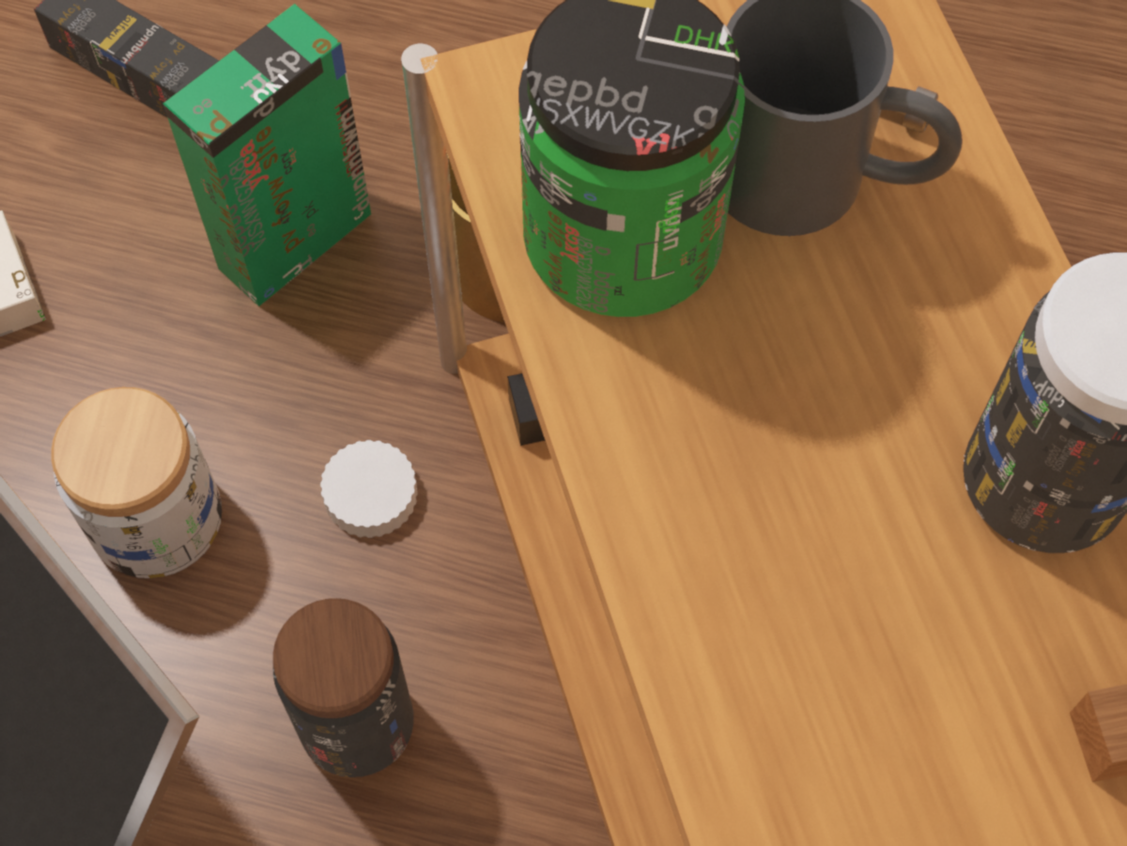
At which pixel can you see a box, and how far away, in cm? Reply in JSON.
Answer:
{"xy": [272, 152], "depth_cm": 101.3}

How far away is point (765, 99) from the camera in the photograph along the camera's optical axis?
2.652ft

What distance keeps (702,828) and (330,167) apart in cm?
53.6

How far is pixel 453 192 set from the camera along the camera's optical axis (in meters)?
1.08

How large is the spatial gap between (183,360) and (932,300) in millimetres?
513

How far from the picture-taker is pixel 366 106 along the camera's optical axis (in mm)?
1186

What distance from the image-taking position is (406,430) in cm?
108.2

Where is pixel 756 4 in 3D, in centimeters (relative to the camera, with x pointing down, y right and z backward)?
(-17.3, 8.0, -74.0)

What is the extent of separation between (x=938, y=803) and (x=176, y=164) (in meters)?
0.70

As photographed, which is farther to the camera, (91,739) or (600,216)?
(91,739)

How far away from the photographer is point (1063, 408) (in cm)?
62.6

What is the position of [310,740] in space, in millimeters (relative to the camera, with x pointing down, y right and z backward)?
(166, -132, -933)

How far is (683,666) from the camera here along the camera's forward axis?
703 mm

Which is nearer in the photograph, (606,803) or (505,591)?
(606,803)

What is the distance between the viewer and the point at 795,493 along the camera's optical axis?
2.413 feet

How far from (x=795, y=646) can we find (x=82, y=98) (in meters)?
0.70

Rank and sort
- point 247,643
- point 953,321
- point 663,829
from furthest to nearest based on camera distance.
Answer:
point 247,643 → point 663,829 → point 953,321

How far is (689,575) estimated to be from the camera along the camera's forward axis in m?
0.72

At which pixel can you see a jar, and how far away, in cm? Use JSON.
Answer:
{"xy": [343, 687], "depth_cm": 88.4}
